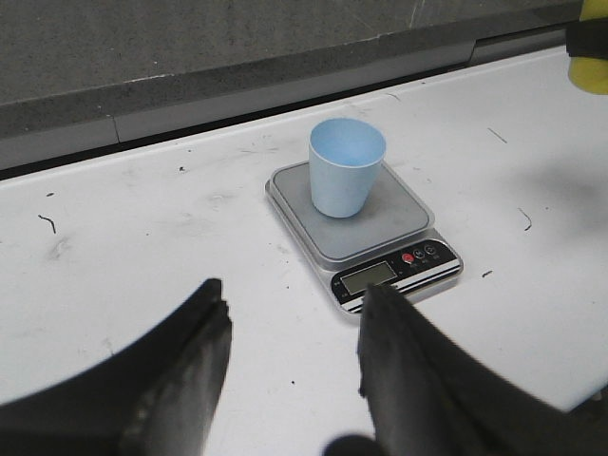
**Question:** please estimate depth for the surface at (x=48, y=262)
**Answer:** approx. 468 millimeters

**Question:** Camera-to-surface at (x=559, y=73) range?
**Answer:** approx. 828 millimeters

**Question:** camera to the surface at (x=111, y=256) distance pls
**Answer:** approx. 478 millimeters

